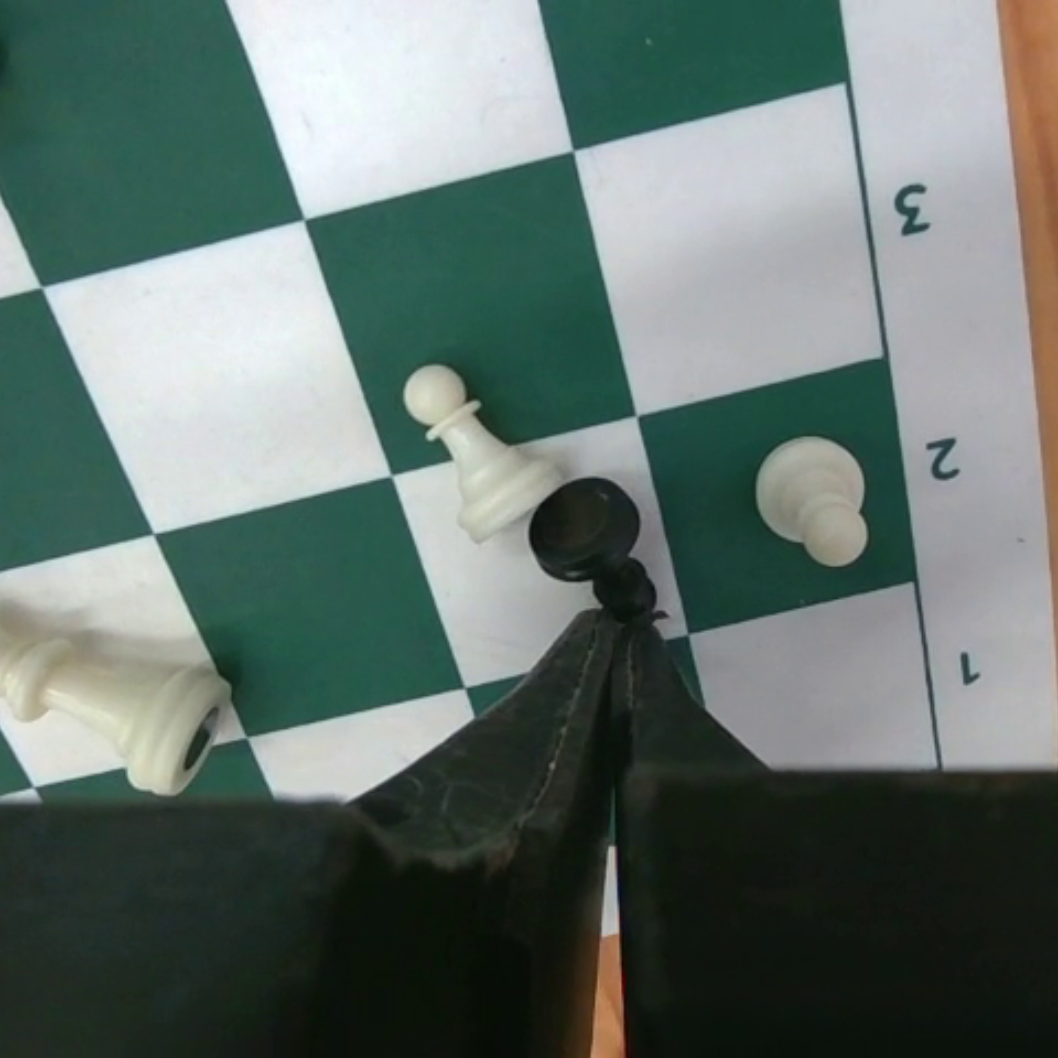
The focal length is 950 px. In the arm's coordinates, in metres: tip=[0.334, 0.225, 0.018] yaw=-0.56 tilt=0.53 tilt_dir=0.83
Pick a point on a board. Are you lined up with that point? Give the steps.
Board: pixel (106, 285)
Going straight down, the gripper lands at: (614, 634)
Offset right in the image ≈ -0.067 m
Offset up in the image ≈ 0.056 m
Image right, in the arm's axes = (cos(yaw), sin(yaw)) = (cos(-0.56), sin(-0.56)) = (0.847, -0.531)
Image up, in the arm's axes = (-sin(yaw), cos(yaw)) = (0.531, 0.847)
Move = offset right × image right + offset up × image up = -0.067 × (0.847, -0.531) + 0.056 × (0.531, 0.847) = (-0.027, 0.083) m
Target = tip + move = (0.334, 0.225) + (-0.027, 0.083) = (0.307, 0.308) m
Distance to move = √((-0.027)² + 0.083²) = 0.087 m
Lined up (within 0.02 m)? 0.087 ≥ 0.02, so no
